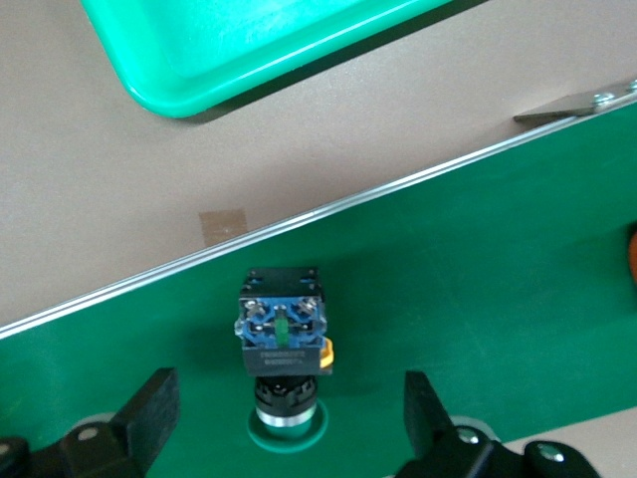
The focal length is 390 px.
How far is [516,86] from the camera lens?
21.9 cm

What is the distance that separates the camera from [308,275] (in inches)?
6.60

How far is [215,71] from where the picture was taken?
0.215 meters

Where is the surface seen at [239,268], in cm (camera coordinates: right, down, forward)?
(-3.8, 1.3, 17.9)

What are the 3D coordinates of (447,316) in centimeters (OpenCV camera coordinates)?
(6.0, 3.6, 18.3)

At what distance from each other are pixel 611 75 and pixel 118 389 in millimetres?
320

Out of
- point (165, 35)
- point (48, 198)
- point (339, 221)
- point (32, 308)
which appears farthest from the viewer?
point (32, 308)

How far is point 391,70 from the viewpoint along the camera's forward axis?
0.717 ft

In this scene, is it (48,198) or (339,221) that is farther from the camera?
(48,198)

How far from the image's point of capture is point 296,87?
22.3 cm

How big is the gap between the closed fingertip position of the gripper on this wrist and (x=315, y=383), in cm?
0.9

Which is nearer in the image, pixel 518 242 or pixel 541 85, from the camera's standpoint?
pixel 518 242

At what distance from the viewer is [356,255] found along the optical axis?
17.6 cm

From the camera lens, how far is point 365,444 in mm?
204

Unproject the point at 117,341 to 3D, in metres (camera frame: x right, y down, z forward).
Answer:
(-0.101, 0.050, 0.191)

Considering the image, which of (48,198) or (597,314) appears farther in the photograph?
(48,198)

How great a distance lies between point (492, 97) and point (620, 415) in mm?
251

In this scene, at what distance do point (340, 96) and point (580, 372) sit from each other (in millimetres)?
193

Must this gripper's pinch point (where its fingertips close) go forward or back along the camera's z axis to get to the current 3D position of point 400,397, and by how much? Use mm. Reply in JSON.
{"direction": "forward", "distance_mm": 32}

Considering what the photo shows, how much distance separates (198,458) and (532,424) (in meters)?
0.179

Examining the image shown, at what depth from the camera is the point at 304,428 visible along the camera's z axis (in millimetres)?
169

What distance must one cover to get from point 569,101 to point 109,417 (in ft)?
0.962

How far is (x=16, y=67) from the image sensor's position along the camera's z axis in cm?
22.3

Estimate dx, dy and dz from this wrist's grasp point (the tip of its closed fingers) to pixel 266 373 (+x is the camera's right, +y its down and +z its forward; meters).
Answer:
(-0.011, -0.007, -0.010)

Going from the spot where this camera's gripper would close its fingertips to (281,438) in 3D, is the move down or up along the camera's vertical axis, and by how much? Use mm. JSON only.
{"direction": "down", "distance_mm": 27}

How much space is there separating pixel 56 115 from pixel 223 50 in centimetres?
11.0

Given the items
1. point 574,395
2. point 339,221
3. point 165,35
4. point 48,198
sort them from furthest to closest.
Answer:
point 48,198 → point 165,35 → point 574,395 → point 339,221
